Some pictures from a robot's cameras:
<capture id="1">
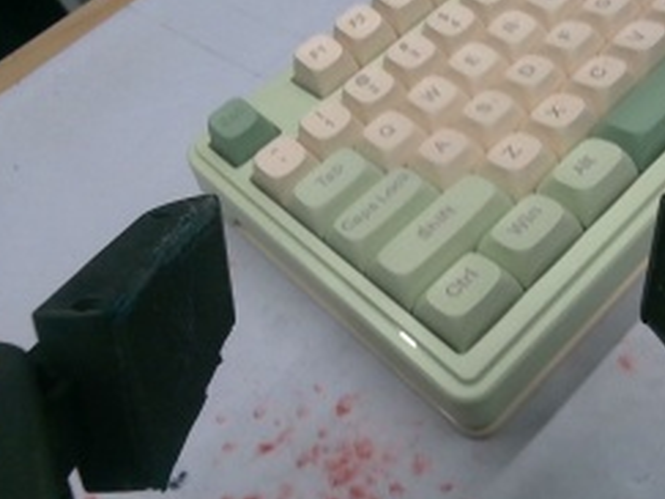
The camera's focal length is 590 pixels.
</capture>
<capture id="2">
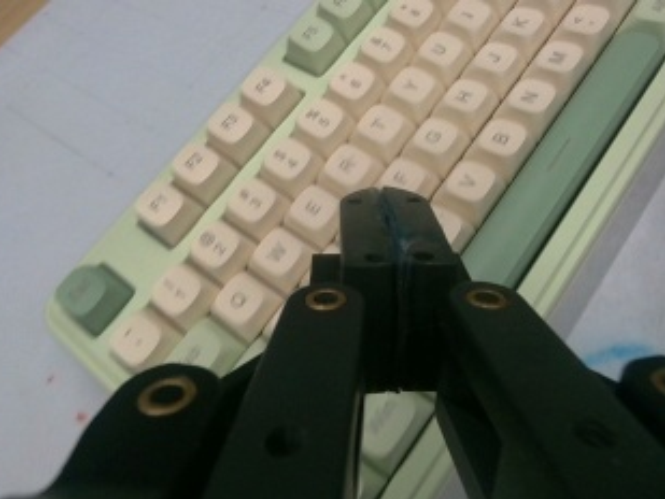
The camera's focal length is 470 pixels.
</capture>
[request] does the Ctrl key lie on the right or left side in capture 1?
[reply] right
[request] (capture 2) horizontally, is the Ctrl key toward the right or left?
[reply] left
